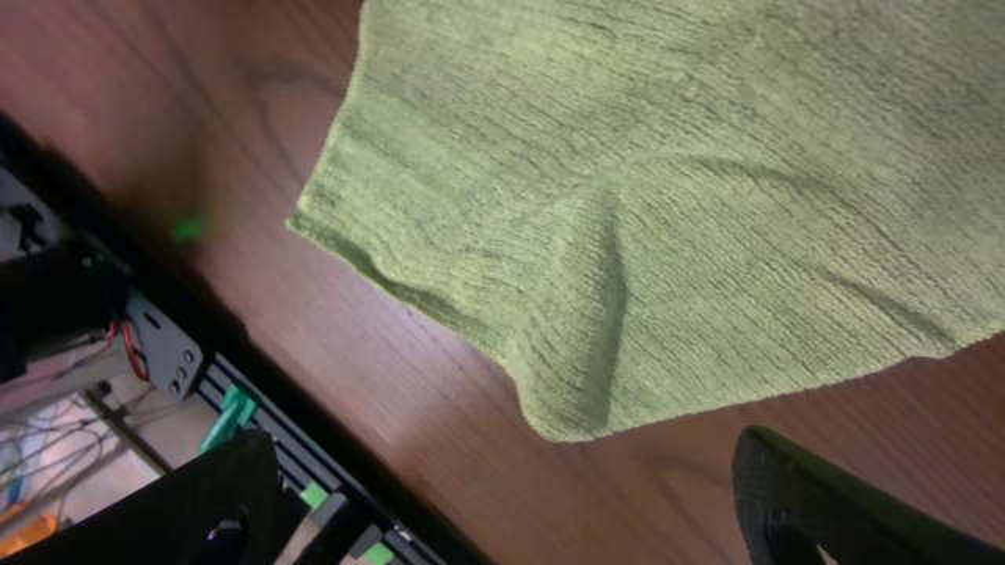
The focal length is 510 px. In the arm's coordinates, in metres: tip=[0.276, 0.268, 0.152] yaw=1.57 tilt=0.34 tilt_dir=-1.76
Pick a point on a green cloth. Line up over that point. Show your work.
Green cloth: at (668, 187)
Spot straight below the gripper: (612, 237)
Gap right in the image ≈ 0.022 m
Gap up in the image ≈ 0.024 m
Image right, in the arm's axes = (cos(yaw), sin(yaw)) = (cos(1.57), sin(1.57)) = (0.001, 1.000)
Image up, in the arm's axes = (-sin(yaw), cos(yaw)) = (-1.000, 0.001)
Move = gap right × image right + gap up × image up = 0.022 × (0.001, 1.000) + 0.024 × (-1.000, 0.001) = (-0.024, 0.022) m
Target = tip + move = (0.276, 0.268) + (-0.024, 0.022) = (0.252, 0.290) m
Length of the move = √((-0.024)² + 0.022²) = 0.033 m
Lined up before the move (within 0.02 m)? 0.033 ≥ 0.02, so no
